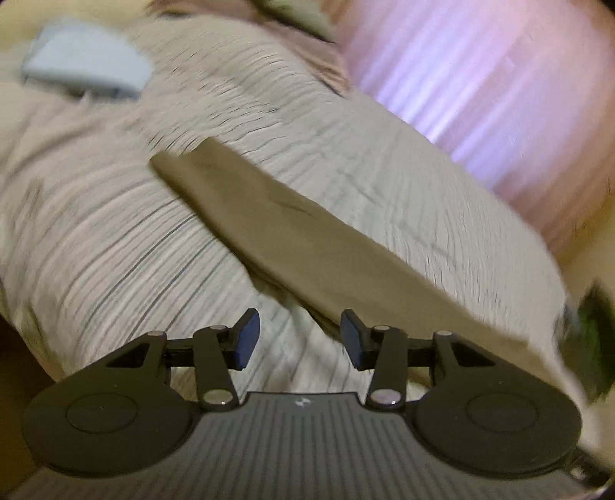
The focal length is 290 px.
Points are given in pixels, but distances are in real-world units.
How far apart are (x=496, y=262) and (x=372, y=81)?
4.992 feet

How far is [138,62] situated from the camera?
0.357 m

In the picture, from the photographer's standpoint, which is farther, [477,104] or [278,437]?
[477,104]

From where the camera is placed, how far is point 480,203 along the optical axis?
37.43 inches

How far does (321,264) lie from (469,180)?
117.8 centimetres

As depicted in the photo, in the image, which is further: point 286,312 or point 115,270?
point 286,312

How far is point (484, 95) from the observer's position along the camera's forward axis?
1391 millimetres

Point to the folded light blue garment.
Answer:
(87,62)

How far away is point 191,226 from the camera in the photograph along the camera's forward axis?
0.210 meters

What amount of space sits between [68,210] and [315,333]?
0.207 metres

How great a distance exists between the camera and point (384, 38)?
142.2 cm

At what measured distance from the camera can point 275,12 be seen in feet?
2.283

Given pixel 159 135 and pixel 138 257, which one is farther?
pixel 159 135

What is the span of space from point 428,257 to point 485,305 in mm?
162

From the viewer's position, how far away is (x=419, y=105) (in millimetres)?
1621

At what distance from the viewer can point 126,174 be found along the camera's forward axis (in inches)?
8.12

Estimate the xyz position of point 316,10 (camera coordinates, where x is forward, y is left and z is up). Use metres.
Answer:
(0.807, -0.042, 0.893)

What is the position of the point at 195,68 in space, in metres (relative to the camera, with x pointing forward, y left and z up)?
(0.455, 0.218, 0.351)
